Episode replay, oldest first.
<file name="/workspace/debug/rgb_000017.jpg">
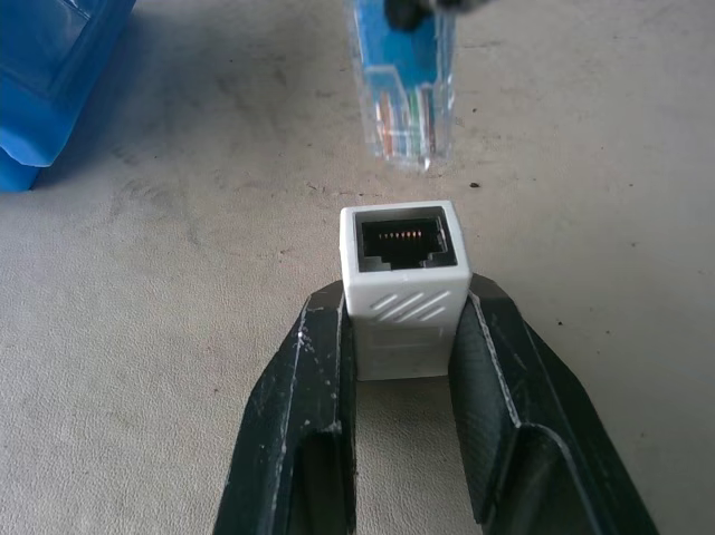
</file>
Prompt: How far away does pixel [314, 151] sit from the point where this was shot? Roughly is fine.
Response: Approximately 129 mm.

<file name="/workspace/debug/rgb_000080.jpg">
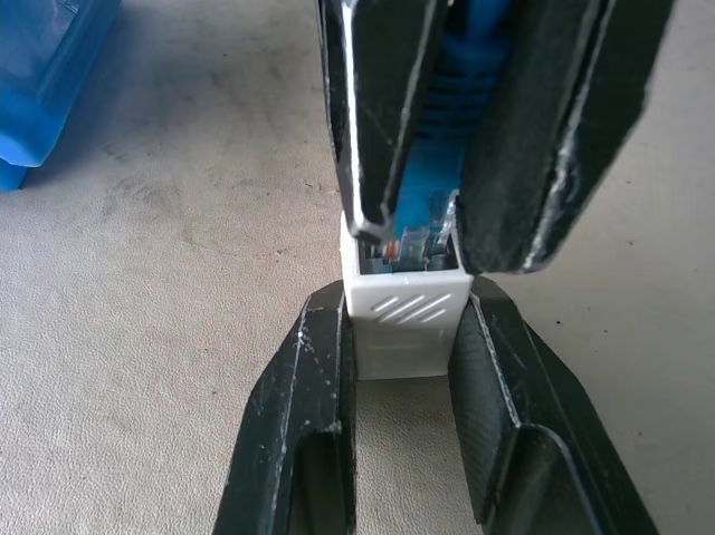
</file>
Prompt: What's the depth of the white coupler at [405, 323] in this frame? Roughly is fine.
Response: Approximately 81 mm.

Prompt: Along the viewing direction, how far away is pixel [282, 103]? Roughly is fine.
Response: Approximately 137 mm.

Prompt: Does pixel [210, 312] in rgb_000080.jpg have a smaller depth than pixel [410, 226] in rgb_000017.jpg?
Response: No.

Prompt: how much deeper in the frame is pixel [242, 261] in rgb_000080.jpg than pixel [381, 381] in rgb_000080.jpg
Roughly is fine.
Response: Approximately 22 mm.

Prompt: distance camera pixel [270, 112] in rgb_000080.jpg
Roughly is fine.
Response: Approximately 135 mm.

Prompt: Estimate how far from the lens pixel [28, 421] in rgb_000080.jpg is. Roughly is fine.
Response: Approximately 89 mm.

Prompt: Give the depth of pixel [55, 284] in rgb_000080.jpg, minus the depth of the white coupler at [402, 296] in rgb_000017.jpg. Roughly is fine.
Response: 34 mm.

